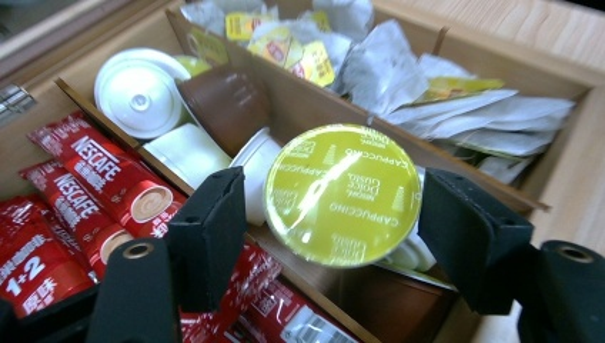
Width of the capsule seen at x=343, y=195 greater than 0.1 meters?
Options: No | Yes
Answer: No
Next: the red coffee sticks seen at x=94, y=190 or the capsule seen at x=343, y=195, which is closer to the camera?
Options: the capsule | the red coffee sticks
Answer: the capsule
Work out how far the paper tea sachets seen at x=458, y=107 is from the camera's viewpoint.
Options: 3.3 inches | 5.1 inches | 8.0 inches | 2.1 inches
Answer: 5.1 inches
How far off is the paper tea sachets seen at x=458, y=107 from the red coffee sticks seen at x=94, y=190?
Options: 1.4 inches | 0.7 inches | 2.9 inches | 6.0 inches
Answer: 6.0 inches
